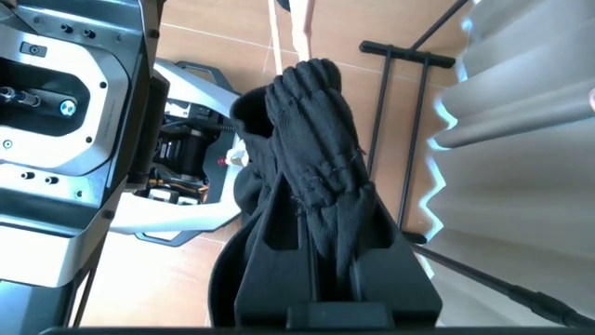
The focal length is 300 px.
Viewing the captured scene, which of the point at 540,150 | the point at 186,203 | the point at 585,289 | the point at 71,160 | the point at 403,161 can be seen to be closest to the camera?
the point at 71,160

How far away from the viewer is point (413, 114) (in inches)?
50.14

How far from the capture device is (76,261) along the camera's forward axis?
31.2 centimetres

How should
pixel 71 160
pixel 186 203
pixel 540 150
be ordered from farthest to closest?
pixel 186 203, pixel 540 150, pixel 71 160

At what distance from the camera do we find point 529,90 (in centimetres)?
86.4

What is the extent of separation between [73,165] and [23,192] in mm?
65

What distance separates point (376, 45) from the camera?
1.250 meters

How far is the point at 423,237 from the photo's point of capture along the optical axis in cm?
121.6

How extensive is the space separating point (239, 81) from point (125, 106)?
926 mm

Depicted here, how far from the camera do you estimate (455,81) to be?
1.288 metres

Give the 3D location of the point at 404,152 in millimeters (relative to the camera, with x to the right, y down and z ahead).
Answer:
(464, -76, 1264)

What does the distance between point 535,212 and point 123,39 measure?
87.6 centimetres

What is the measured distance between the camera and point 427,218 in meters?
1.247

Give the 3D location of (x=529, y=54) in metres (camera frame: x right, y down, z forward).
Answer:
(0.657, -0.325, 0.824)

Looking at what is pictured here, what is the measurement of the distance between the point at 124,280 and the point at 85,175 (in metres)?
1.041

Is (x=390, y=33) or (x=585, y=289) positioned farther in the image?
(x=390, y=33)

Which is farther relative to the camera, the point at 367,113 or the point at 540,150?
the point at 367,113

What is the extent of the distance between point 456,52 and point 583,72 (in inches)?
26.06

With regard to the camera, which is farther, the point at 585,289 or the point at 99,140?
the point at 585,289

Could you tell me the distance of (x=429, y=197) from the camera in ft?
4.110

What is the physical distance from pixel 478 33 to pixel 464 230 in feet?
2.660

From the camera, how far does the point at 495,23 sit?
1.075 m

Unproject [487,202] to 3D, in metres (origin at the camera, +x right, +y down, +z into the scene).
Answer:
(0.573, 0.096, 0.882)
